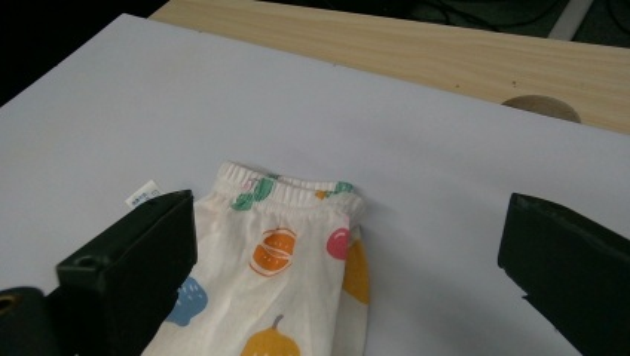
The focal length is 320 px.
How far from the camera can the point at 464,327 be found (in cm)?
13.8

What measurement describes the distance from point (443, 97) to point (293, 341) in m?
0.174

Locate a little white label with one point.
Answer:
[143, 195]

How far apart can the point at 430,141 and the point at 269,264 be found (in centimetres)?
11.9

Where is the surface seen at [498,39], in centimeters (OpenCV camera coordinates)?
(15.0, -11.3, 26.2)

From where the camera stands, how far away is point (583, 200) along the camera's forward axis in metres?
0.152

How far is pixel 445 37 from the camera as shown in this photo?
284mm

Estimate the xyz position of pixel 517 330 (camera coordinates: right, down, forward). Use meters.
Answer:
(0.083, 0.063, 0.131)

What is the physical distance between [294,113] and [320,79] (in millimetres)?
39

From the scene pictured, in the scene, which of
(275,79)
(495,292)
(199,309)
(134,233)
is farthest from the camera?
(275,79)

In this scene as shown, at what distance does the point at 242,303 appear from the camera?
16.1 centimetres

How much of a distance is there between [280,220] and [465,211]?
9.7cm

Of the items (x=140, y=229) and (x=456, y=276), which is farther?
(x=456, y=276)

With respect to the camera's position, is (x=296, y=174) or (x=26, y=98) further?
(x=26, y=98)

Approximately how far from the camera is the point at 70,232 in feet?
0.804

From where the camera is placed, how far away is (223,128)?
263 millimetres

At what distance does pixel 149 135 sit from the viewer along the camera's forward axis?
0.950ft

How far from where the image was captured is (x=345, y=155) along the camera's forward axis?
0.211 metres
